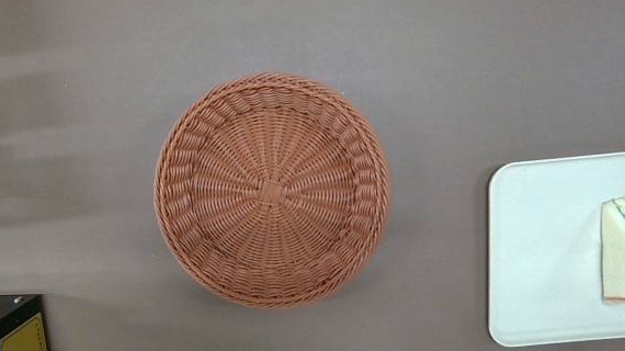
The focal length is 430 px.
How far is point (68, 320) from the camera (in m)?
0.627
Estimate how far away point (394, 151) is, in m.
0.570
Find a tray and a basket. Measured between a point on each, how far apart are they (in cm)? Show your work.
Tray: pixel (548, 253), depth ≈ 59.1 cm
Basket: pixel (272, 189), depth ≈ 56.8 cm
Offset across the image ≈ 39.6 cm
Depth offset = 59.1 - 56.8 = 2.3 cm
Total distance = sqrt(offset across the image^2 + depth offset^2) = sqrt(39.6^2 + 2.3^2) = 39.7 cm
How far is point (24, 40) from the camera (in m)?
0.552
